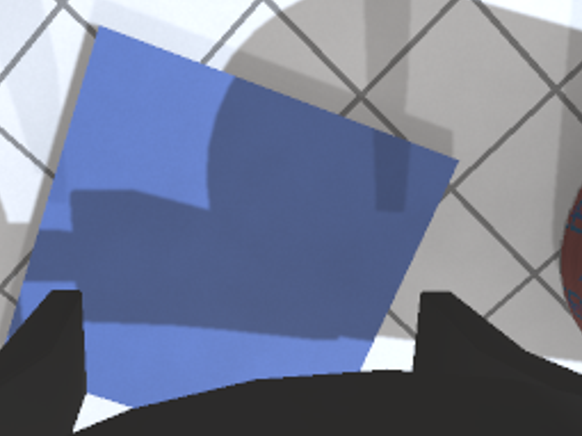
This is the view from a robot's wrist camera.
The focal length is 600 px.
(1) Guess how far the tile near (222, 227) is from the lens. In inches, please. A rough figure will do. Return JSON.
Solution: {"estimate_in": 6}
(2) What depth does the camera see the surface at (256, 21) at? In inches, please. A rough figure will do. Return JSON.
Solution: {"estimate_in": 5}
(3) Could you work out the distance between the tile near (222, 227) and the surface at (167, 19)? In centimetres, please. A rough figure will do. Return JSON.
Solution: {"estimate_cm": 5}
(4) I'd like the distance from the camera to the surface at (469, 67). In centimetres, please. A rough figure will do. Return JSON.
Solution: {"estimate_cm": 15}
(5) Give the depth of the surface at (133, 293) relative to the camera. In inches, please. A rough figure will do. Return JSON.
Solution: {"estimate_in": 6}
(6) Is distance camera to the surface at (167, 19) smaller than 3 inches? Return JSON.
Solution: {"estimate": false}
